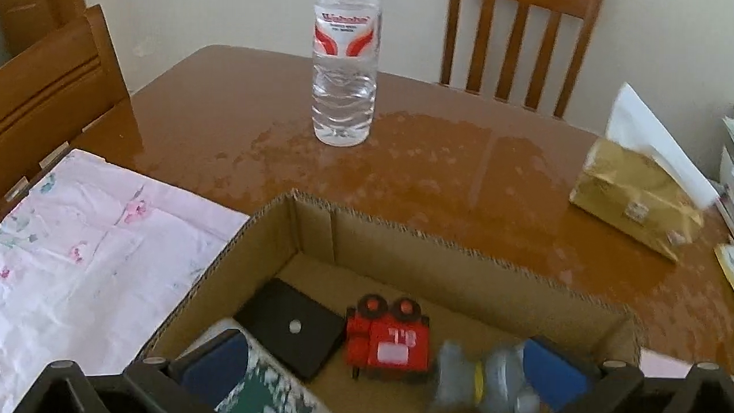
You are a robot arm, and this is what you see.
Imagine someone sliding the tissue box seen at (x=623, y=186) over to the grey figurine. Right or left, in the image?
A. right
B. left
B
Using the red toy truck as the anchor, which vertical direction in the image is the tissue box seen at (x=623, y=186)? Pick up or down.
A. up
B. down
A
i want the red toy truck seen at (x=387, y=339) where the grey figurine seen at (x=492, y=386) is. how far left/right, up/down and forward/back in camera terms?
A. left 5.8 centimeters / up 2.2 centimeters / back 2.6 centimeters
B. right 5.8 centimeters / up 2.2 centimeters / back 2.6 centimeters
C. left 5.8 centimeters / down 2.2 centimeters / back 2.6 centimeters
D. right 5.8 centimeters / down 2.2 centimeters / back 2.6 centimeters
D
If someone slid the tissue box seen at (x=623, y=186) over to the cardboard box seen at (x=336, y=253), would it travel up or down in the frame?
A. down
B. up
A
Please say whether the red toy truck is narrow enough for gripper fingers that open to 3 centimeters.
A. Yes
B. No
B
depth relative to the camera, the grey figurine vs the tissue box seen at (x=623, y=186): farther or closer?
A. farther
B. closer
B
